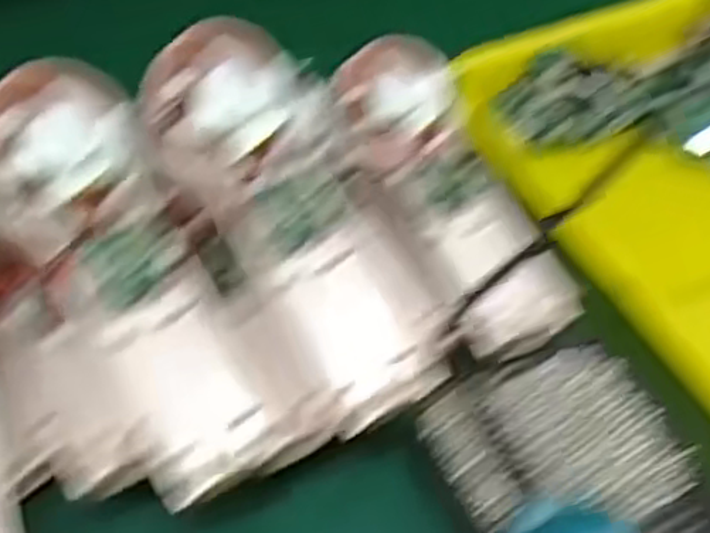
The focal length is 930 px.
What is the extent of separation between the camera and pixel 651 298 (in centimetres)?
40.1

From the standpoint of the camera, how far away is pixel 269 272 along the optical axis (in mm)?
380

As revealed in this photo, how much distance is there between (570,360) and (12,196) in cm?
23.2

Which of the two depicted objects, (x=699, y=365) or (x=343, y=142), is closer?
(x=699, y=365)

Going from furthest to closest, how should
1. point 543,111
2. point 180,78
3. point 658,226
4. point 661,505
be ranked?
1. point 543,111
2. point 658,226
3. point 180,78
4. point 661,505

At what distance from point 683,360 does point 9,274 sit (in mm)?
278

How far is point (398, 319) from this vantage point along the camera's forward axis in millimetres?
389

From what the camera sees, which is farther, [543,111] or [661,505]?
[543,111]

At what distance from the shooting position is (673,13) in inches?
22.38

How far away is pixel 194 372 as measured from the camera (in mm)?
359

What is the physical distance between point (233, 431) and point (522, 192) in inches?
7.22

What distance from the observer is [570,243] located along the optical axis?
1.385 ft

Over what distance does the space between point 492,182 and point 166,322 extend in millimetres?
175

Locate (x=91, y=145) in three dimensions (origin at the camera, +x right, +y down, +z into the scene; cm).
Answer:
(-10.3, -4.7, 36.8)

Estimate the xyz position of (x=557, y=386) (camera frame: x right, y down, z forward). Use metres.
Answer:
(0.083, 0.049, 0.379)

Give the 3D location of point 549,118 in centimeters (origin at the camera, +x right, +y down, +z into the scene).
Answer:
(10.5, -8.0, 50.4)

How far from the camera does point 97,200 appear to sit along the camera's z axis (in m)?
0.368

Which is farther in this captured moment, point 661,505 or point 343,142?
point 343,142

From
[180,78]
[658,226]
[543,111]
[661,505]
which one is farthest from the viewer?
[543,111]

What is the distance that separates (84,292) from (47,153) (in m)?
0.057

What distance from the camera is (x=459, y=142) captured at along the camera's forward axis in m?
0.470

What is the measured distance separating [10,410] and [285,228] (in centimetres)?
12.7

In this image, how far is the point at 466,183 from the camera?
17.78 inches
